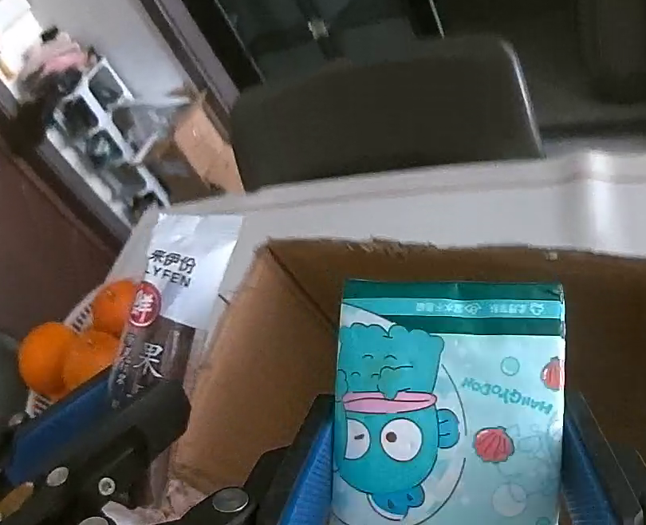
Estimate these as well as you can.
1. From the camera, how far is the teal tissue pack seen at column 451, row 436? No need to be exact.
96 mm
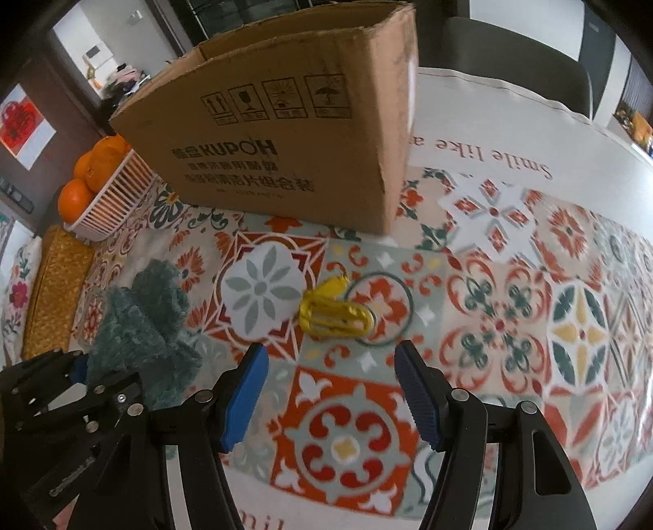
2. From the camera, how far is the patterned tablecloth seen at column 510, row 293? No need to be exact.
154 mm
